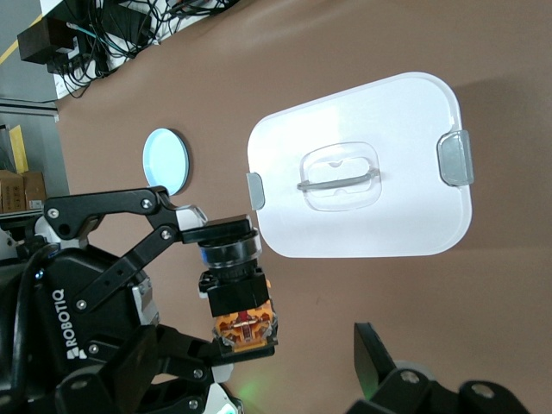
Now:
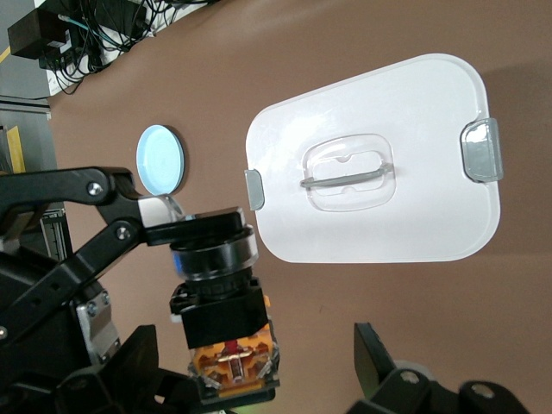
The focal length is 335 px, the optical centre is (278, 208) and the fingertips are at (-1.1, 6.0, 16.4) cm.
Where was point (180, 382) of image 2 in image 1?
[204, 345]
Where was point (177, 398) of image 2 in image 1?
[203, 354]
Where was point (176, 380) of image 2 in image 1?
[201, 343]
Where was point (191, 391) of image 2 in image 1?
[213, 349]
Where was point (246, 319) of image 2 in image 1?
[253, 296]
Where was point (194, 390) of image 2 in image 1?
[216, 347]
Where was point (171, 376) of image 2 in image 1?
[196, 341]
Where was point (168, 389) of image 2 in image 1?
[196, 349]
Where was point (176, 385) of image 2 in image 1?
[201, 347]
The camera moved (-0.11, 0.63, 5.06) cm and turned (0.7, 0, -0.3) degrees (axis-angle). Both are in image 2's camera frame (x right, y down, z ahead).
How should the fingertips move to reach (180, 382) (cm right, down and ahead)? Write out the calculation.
Same point in image 1: (204, 345)
Lens distortion: small
Without the rotation = (204, 345) rotated by (-0.7, 0, 0.3) degrees = (203, 349)
Parallax in y = 349 - 382 = -33 px
Pixels from centre = 349 - 208 = 141 px
Depth = (focal length · move down - pixels from centre · move ahead) / parallax = (335 · 0.63 - 141 · 5.06) / (-33) = (211.05 - 713.46) / (-33) = -502.41 / (-33) = 15.2 cm
Right of the camera = (x - centre x) · depth / focal length = (180 - 278) · 15.2 / 335 = -4.4 cm
Down from the camera = (y - centre y) · depth / focal length = (382 - 208) · 15.2 / 335 = 7.9 cm
From the fingertips = (right, down, depth) - fingertips = (-4.4, 7.9, 15.2) - (-1.1, 6.0, 16.4) = (-3.3, 1.9, -1.2) cm
Between the fingers? no
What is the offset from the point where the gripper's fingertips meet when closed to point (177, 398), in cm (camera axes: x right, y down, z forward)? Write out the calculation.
Same point in image 1: (203, 354)
Lens distortion: small
Without the rotation = (203, 354) rotated by (-0.7, 0, 0.3) degrees = (202, 358)
Parallax in y = 358 - 398 = -40 px
Pixels from centre = 358 - 208 = 150 px
Depth = (focal length · move down - pixels from centre · move ahead) / parallax = (335 · 0.63 - 150 · 5.06) / (-40) = (211.05 - 759) / (-40) = -547.95 / (-40) = 13.7 cm
Right of the camera = (x - centre x) · depth / focal length = (177 - 278) · 13.7 / 335 = -4.1 cm
Down from the camera = (y - centre y) · depth / focal length = (398 - 208) · 13.7 / 335 = 7.8 cm
From the fingertips = (right, down, depth) - fingertips = (-4.1, 7.8, 13.7) - (-1.1, 6.0, 16.4) = (-3.0, 1.8, -2.7) cm
Between the fingers? maybe
